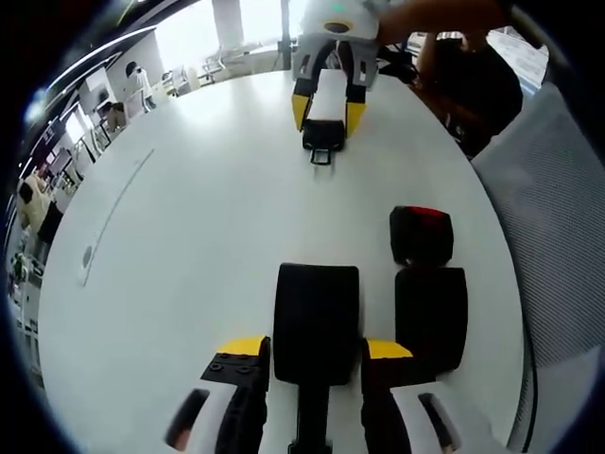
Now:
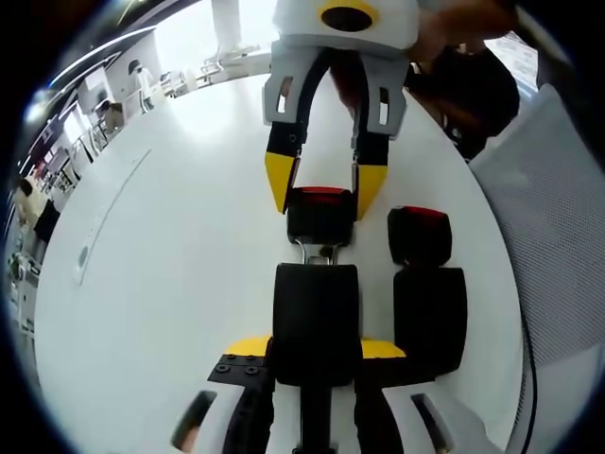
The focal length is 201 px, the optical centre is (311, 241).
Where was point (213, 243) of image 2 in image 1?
[216, 242]
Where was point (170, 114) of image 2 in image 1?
[173, 113]
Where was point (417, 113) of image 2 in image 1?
[420, 112]
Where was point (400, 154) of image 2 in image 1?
[403, 153]
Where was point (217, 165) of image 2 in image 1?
[221, 164]
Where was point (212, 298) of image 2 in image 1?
[215, 296]
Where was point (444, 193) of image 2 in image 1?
[447, 192]
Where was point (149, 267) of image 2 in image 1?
[154, 265]
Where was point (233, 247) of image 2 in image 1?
[237, 246]
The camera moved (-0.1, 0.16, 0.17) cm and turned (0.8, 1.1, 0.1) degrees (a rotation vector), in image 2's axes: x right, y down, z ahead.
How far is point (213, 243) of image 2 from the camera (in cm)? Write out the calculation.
Same point in image 1: (216, 242)
Lens distortion: too large to triangulate
Estimated depth ≈ 15.9 cm
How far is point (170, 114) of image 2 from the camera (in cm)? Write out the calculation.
Same point in image 1: (173, 113)
Lens distortion: too large to triangulate
Estimated depth ≈ 35.5 cm
